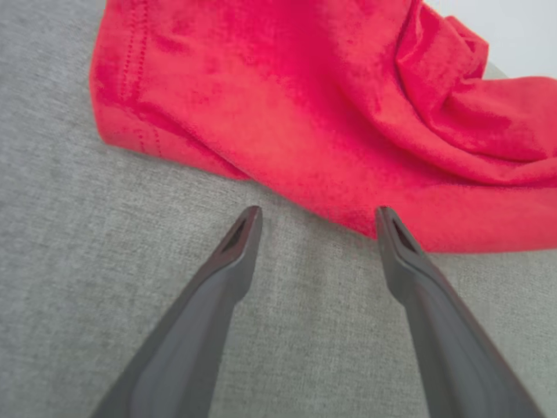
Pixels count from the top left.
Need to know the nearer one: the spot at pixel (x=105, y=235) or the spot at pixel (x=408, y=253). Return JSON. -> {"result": "spot at pixel (x=408, y=253)"}
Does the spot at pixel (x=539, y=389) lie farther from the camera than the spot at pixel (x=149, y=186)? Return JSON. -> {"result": true}
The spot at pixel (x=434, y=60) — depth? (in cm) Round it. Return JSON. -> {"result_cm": 12}
